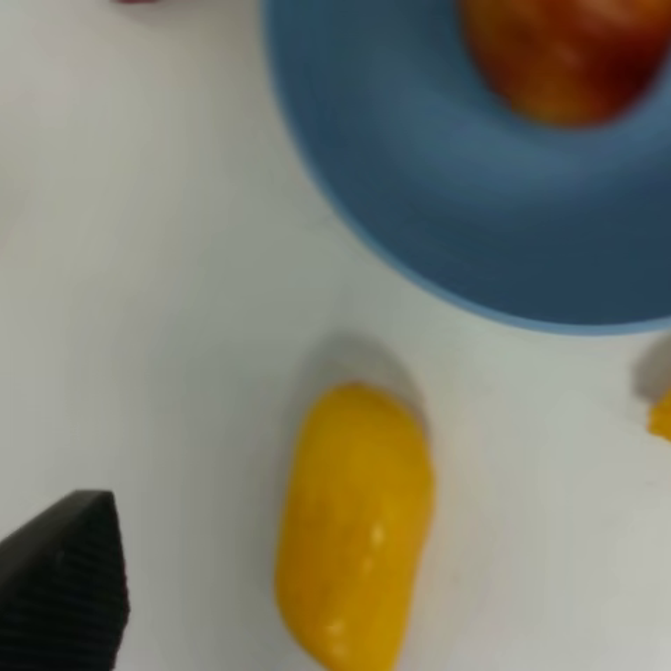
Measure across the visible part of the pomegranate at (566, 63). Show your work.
Real size ≈ 6.5 cm
Opposite edges: (475, 63), (663, 63)
Apparent size = 663 − 475 = 188 px
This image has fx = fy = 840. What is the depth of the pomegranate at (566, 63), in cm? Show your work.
Distance from the camera = focal length × real size / apparent size = 840 × 6.5 / 188 = 29.0 cm
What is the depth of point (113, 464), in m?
0.403
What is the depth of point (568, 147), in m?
0.329
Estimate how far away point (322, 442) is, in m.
0.328
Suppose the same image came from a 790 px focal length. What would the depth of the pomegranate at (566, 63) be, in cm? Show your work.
Distance from the camera = focal length × real size / apparent size = 790 × 6.5 / 188 = 27.3 cm
